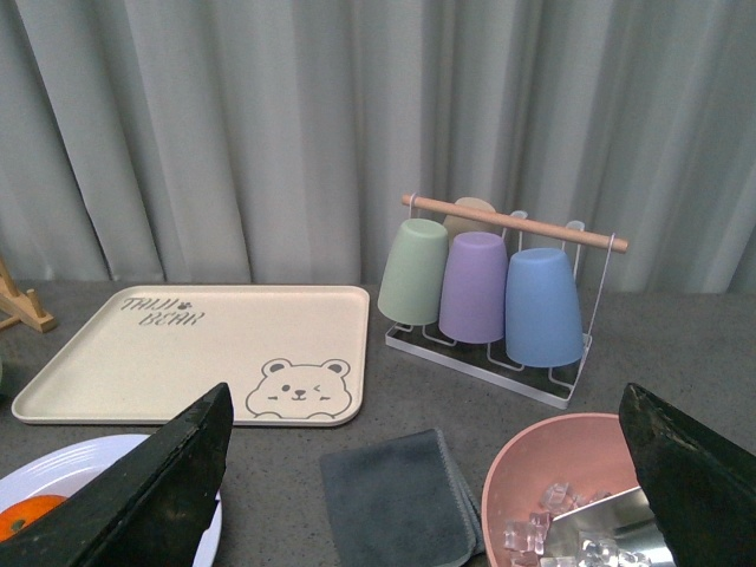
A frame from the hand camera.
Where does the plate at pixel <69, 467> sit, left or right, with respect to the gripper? left
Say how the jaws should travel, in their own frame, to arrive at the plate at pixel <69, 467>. 0.285 m left, 0.276 m down, 0.203 m forward
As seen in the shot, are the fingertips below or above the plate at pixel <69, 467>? above
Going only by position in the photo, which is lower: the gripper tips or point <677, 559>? point <677, 559>
